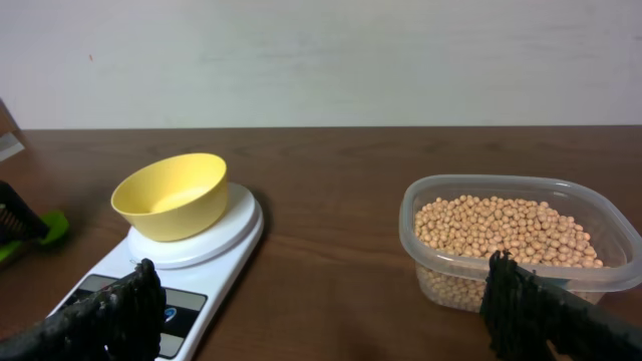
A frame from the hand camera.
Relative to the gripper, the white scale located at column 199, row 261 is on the left.
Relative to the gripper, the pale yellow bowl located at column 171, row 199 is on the left.
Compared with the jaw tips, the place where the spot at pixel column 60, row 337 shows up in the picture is lower.
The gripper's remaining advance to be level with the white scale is 17 centimeters.
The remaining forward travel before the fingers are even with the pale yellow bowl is 26 centimeters.
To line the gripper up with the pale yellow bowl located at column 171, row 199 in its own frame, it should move 17 centimeters to the left and 11 centimeters down.
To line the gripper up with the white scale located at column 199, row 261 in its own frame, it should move 11 centimeters to the left and 13 centimeters down.
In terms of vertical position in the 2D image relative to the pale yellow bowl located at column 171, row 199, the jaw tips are further down.
